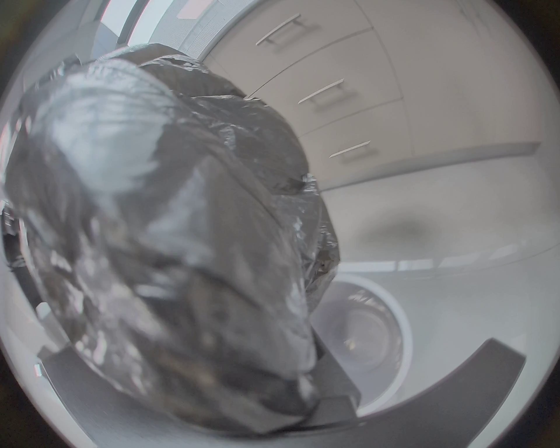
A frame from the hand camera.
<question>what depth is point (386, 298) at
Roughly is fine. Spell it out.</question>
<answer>eighteen centimetres</answer>
